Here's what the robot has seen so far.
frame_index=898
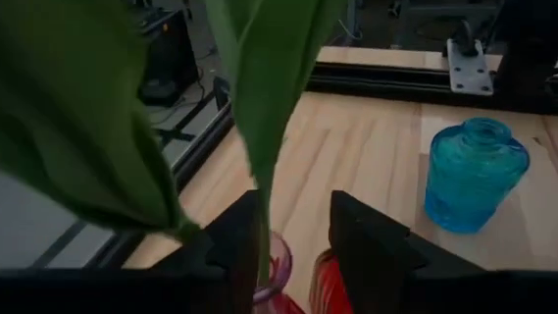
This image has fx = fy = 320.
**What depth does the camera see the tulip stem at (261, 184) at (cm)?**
About 11.0 cm

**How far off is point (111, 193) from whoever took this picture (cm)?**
About 8.7 cm

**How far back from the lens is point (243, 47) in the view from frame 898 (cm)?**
About 8.5 cm

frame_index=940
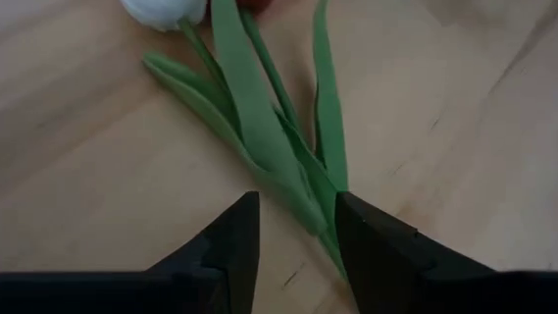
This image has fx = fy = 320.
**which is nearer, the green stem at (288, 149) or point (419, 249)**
Point (419, 249)

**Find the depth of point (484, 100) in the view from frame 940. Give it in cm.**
About 19.5 cm

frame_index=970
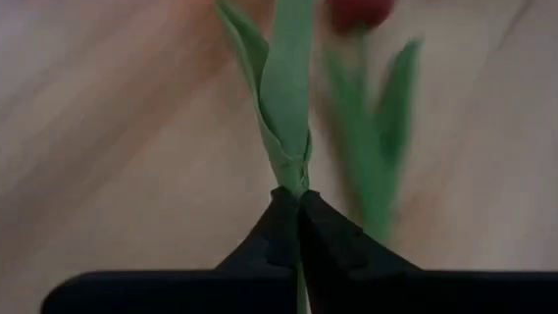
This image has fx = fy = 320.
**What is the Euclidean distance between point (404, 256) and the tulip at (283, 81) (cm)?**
About 10.2 cm

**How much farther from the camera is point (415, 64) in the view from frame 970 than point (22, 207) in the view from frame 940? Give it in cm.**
7.8 cm

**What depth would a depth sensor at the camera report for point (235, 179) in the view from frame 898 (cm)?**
About 37.0 cm

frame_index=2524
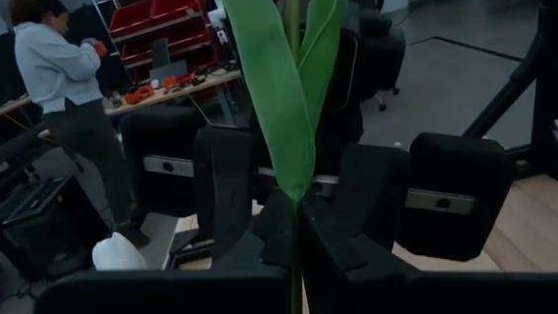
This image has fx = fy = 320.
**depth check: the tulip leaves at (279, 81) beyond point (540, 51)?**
No

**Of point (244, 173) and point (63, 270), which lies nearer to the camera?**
Point (244, 173)

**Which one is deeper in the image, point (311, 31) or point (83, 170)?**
Point (83, 170)

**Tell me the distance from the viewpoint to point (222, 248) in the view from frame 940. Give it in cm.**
About 6.6 cm

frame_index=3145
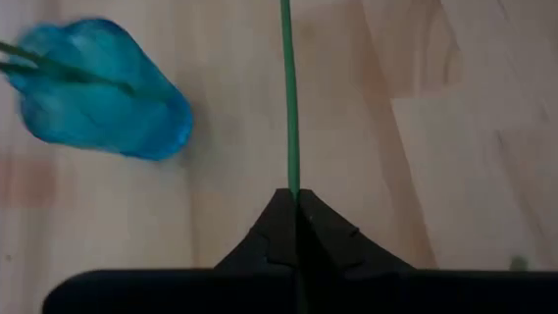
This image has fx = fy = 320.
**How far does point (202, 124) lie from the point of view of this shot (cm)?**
About 22.0 cm

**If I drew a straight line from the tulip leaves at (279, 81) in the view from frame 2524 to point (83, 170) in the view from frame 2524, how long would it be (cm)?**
About 373.1 cm

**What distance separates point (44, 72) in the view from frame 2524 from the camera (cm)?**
About 152.2 cm

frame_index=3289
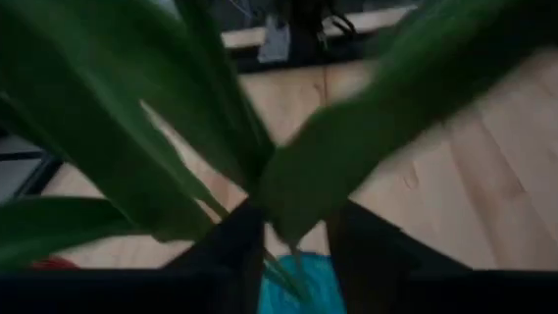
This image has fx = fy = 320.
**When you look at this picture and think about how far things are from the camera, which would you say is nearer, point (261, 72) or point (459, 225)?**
Point (459, 225)

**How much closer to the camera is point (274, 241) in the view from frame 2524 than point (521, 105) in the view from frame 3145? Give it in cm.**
10.3 cm

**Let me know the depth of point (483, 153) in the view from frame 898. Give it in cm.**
About 24.2 cm

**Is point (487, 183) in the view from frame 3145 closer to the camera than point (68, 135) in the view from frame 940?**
No

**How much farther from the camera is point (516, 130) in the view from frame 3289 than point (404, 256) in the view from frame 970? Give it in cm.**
20.3 cm

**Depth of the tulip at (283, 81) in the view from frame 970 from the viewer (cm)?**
About 12.5 cm

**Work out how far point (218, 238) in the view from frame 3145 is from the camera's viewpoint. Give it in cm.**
About 19.9 cm

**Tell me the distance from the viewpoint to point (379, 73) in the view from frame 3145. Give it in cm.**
About 19.6 cm

